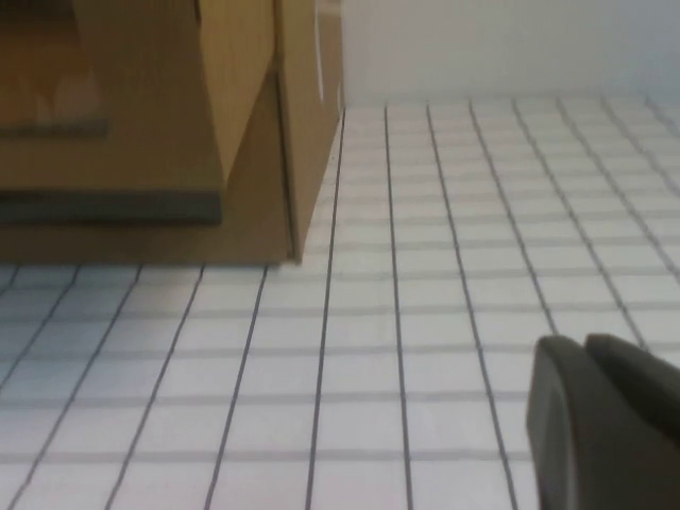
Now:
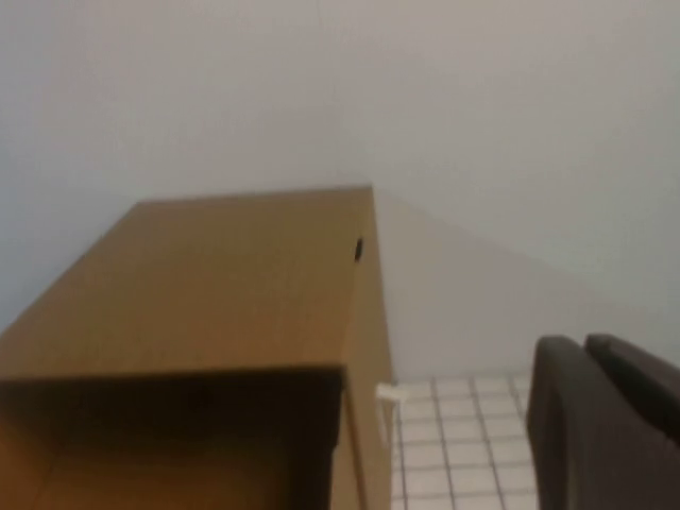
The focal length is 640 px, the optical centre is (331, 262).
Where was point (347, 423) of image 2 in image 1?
out of view
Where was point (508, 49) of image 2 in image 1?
out of view
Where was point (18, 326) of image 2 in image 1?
out of view
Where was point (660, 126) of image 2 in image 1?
out of view
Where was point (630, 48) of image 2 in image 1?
out of view
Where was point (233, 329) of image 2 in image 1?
out of view
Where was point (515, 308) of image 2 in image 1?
out of view
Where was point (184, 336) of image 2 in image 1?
out of view
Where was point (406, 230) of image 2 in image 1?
out of view
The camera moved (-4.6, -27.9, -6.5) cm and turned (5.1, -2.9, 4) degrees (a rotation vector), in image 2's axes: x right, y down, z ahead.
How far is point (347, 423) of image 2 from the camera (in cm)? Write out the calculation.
Match in image 1: out of view, so can't triangulate
Depth ≈ 42.7 cm
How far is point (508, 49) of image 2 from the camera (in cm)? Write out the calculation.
Match in image 1: out of view, so can't triangulate
Depth ≈ 60.5 cm
